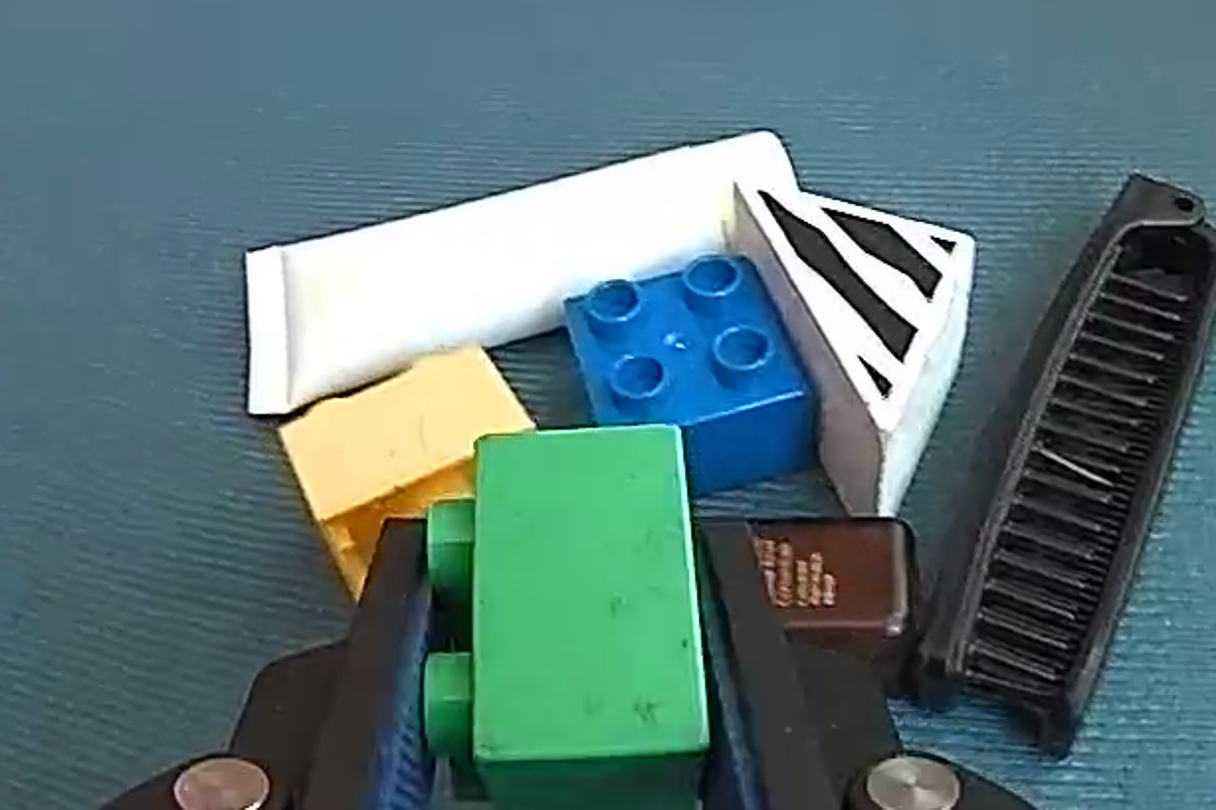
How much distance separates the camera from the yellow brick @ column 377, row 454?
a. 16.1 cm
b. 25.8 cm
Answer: a.
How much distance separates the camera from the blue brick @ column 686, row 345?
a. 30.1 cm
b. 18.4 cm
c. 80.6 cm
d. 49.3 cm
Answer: b.
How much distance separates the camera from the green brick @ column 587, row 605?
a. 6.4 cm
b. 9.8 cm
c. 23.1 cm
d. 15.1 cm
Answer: b.
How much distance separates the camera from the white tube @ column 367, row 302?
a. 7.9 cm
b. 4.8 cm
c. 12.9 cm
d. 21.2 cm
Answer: d.
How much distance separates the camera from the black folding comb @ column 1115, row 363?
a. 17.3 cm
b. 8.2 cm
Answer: a.
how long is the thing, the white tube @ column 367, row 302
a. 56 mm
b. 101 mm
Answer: b.
